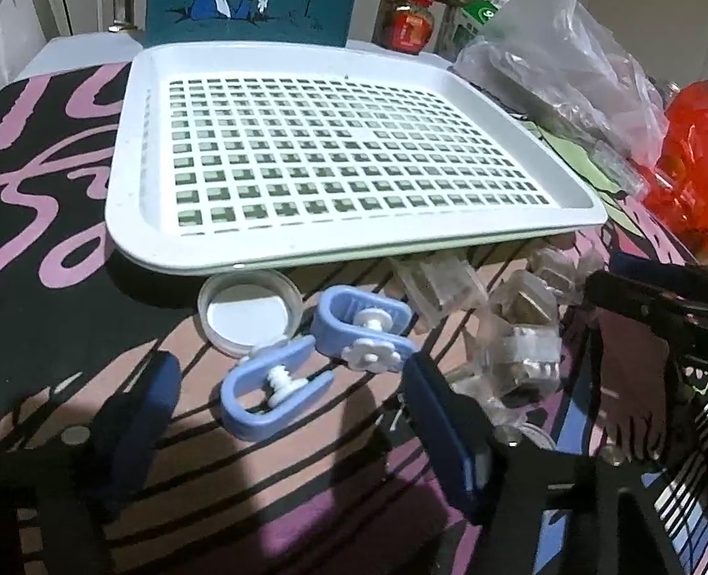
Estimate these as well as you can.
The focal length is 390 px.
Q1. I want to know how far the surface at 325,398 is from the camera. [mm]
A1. 146

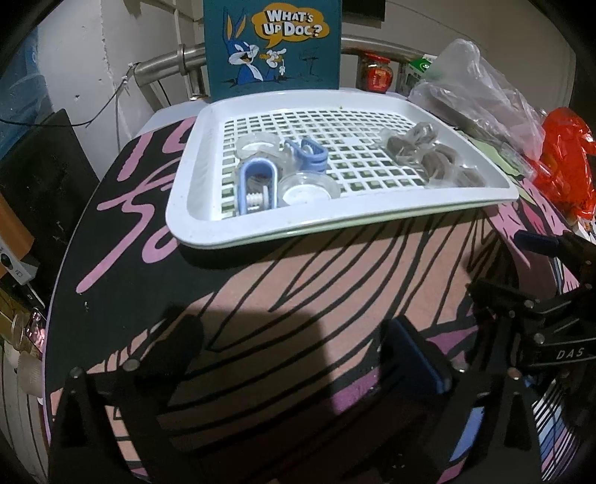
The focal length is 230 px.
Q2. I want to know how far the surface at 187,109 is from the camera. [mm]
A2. 356

